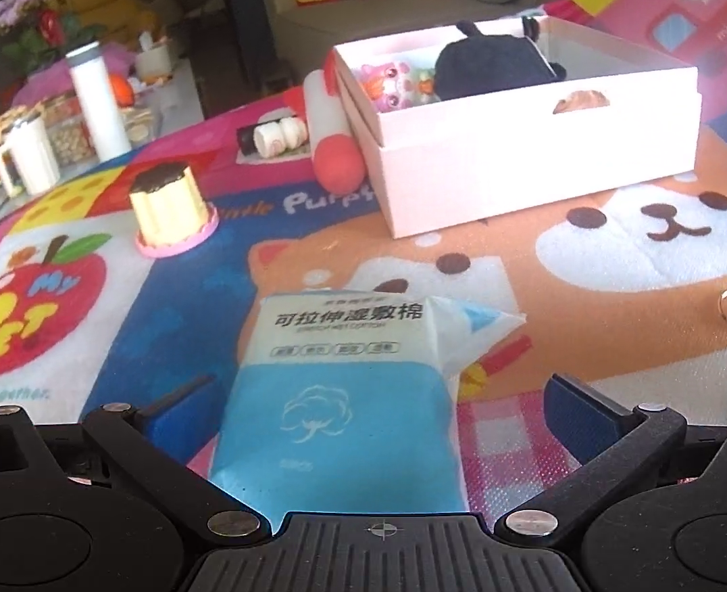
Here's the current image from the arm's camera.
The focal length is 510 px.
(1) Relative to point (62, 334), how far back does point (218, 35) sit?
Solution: 328.0 cm
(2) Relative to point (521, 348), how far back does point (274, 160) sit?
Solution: 18.7 cm
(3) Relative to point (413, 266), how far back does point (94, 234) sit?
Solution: 8.8 cm
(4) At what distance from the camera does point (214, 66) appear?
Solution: 316.2 cm
